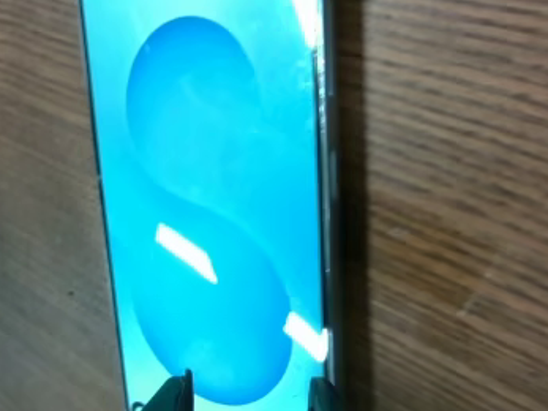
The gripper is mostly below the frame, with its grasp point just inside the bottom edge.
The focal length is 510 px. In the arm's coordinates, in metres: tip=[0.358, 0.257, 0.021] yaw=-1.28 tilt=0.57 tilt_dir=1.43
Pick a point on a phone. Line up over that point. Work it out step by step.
Phone: at (207, 24)
Going straight down, the gripper lands at: (297, 355)
Offset right in the image ≈ -0.022 m
Offset up in the image ≈ 0.071 m
Image right, in the arm's axes = (cos(yaw), sin(yaw)) = (cos(-1.28), sin(-1.28)) = (0.287, -0.958)
Image up, in the arm's axes = (-sin(yaw), cos(yaw)) = (0.958, 0.287)
Move = offset right · image right + offset up · image up = -0.022 · (0.287, -0.958) + 0.071 · (0.958, 0.287) = (0.062, 0.041) m
Goal = tip + move = (0.358, 0.257) + (0.062, 0.041) = (0.420, 0.298) m
Distance to move = √(0.062² + 0.041²) = 0.074 m
Lined up before moving (within 0.02 m)? 0.074 ≥ 0.02, so no
